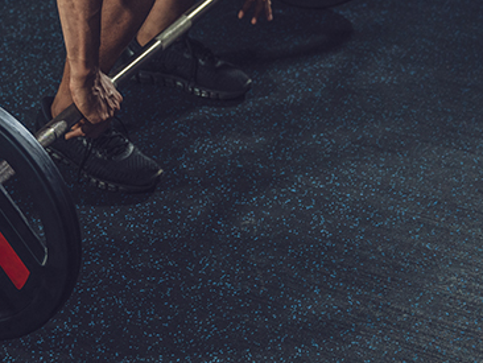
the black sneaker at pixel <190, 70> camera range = 2.47 m.
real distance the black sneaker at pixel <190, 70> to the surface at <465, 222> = 0.66 m.
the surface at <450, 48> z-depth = 2.65 m.
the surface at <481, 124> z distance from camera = 2.41 m.
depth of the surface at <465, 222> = 2.17 m.
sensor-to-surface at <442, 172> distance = 2.28 m.
